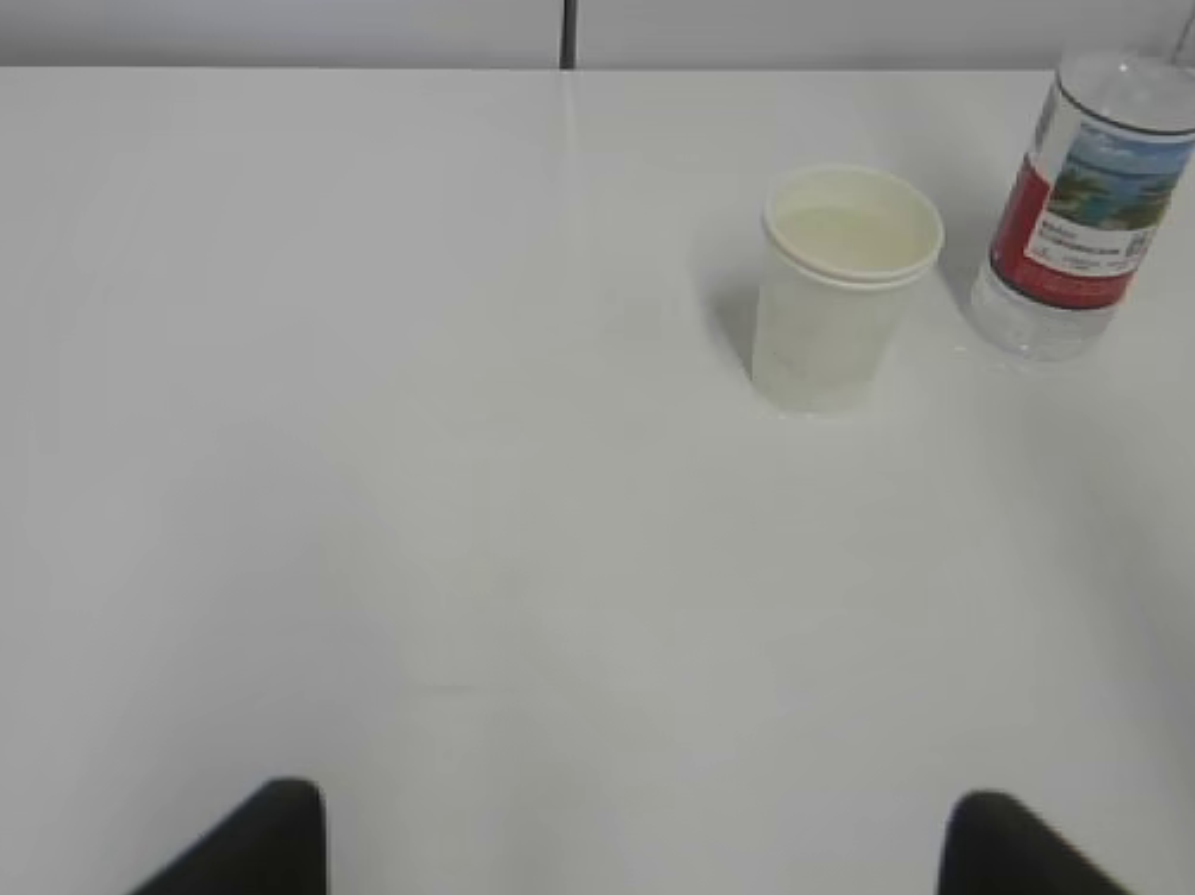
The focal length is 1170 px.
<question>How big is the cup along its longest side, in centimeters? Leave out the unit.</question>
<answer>10</answer>
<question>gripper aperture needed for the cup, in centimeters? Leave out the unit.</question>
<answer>6</answer>
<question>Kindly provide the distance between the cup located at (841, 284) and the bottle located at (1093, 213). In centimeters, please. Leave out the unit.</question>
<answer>12</answer>
